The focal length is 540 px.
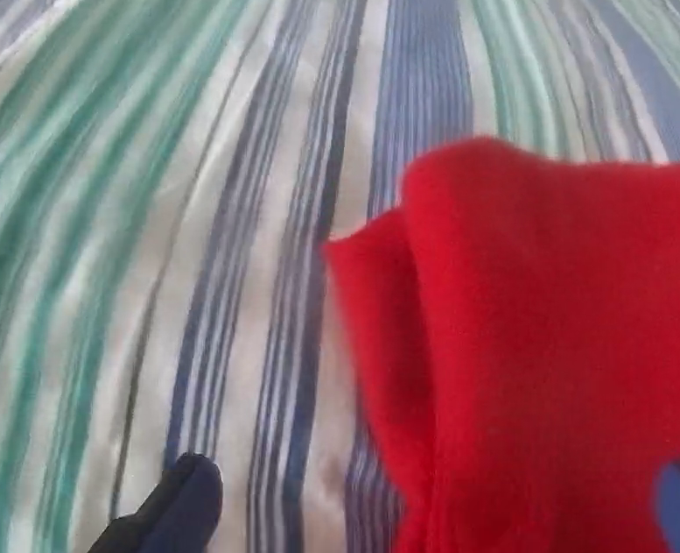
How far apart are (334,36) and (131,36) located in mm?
113

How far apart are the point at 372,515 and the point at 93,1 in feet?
0.978

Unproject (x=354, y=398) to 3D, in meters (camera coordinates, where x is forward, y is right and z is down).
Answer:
(0.176, 0.004, 0.040)

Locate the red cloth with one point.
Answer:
[565,428]

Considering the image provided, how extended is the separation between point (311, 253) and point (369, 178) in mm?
49

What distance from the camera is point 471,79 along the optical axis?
292 millimetres

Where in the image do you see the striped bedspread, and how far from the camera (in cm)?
[47, 182], 18.9 cm

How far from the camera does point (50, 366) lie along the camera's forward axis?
15.5 cm

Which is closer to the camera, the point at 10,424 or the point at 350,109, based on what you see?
the point at 10,424

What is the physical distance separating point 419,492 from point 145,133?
6.97 inches

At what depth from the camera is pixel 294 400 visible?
172 mm

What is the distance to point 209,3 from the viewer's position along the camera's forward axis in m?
0.280

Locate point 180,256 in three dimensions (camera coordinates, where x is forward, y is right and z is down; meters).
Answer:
(0.188, -0.058, -0.008)

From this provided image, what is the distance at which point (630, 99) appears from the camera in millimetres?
334

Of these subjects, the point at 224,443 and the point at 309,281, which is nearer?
the point at 224,443

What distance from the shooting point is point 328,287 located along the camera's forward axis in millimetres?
196

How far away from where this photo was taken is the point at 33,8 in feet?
0.810

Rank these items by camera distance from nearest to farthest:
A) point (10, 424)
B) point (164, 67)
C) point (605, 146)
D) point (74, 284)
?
1. point (10, 424)
2. point (74, 284)
3. point (164, 67)
4. point (605, 146)

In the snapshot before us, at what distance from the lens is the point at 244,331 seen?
7.06 inches
